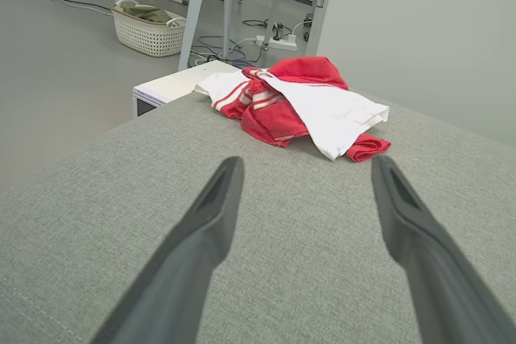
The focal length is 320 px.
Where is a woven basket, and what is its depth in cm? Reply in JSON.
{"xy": [148, 30], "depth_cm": 130.4}
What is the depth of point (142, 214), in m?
0.260
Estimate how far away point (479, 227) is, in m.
0.301
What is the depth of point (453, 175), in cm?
36.5
